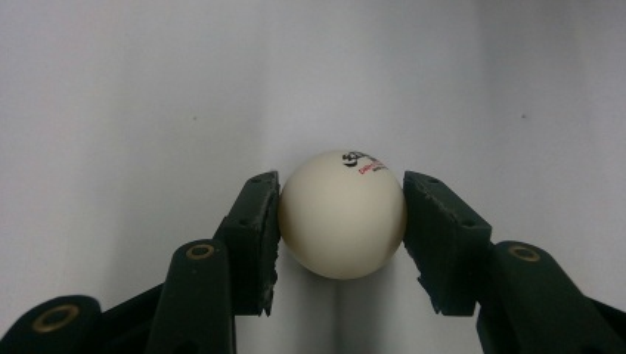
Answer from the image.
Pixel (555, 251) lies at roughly 11.8 cm from the camera.
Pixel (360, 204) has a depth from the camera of 7.3 cm.
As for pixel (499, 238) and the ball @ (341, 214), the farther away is pixel (499, 238).
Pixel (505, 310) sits 5.7 cm from the camera.
